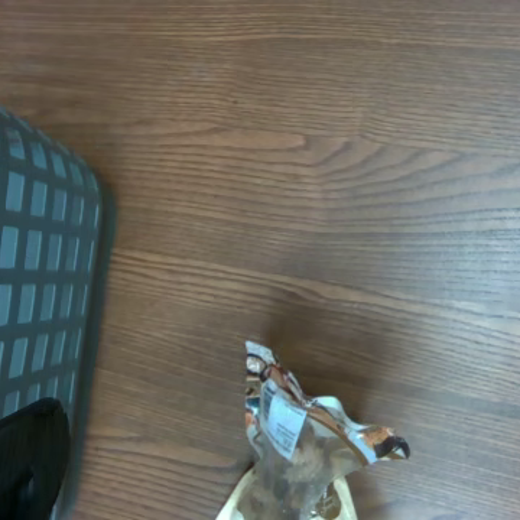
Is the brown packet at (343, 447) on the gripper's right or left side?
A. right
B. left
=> A
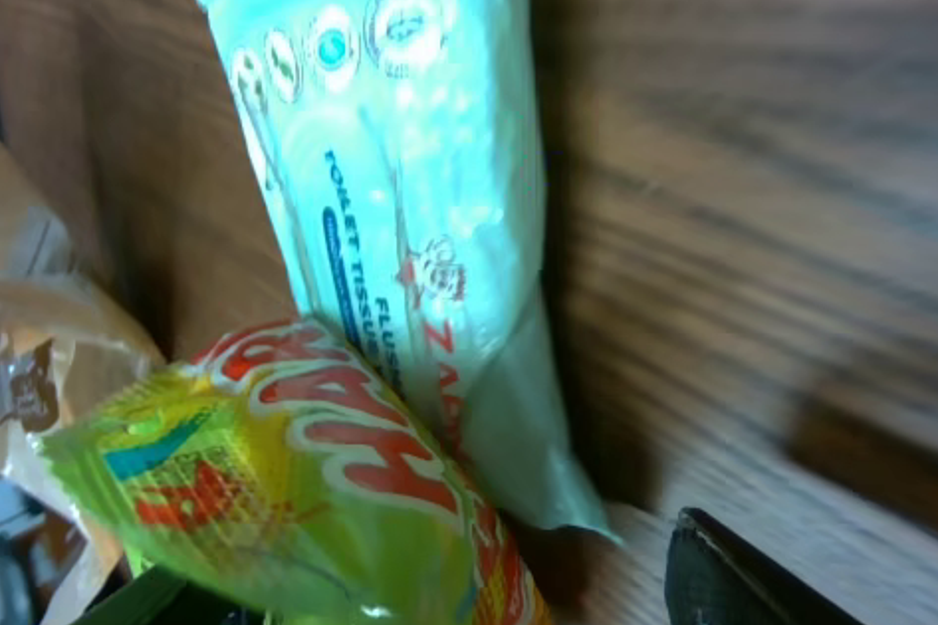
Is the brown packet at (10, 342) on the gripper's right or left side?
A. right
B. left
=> B
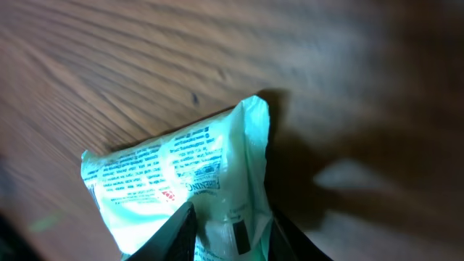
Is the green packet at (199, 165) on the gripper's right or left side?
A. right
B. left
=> B
